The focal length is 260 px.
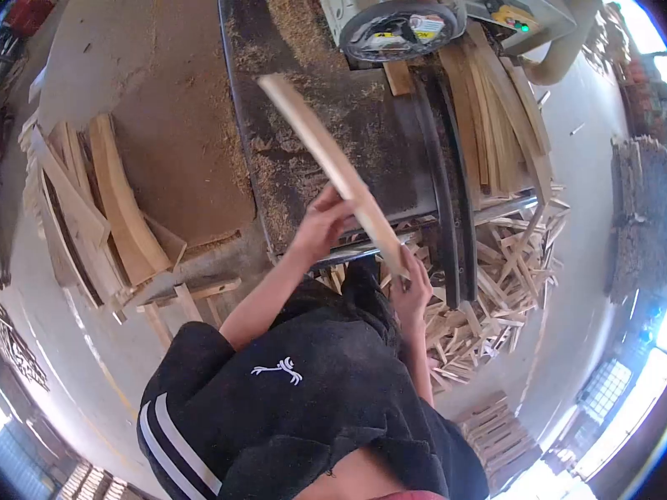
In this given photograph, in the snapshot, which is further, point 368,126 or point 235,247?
point 235,247

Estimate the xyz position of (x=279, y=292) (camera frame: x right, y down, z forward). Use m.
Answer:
(-0.098, 0.078, 0.457)

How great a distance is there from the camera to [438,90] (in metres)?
0.486

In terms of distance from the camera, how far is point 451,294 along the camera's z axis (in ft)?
1.948

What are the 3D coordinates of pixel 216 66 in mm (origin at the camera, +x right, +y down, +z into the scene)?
(-271, -430, 439)

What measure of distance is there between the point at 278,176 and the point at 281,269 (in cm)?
19.4

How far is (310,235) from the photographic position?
0.446 meters

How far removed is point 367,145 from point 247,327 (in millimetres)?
444

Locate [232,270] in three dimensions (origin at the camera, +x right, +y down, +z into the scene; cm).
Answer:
(-58.9, 12.1, 141.3)

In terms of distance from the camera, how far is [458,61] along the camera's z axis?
46.8 centimetres

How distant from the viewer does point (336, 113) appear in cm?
49.0

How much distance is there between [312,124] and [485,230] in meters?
0.876

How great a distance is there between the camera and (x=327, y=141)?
1.462 feet

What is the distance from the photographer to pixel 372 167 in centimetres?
53.5

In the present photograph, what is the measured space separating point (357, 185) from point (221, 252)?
43.29 inches

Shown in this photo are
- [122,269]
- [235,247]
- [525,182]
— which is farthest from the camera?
[235,247]

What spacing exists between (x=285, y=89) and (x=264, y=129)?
0.096m

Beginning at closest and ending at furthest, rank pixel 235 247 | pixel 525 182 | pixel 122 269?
pixel 122 269, pixel 525 182, pixel 235 247

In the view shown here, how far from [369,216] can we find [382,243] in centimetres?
5.5

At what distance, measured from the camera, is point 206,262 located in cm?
131.8

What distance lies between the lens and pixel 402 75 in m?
0.465

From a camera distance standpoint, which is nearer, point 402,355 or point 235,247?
point 402,355
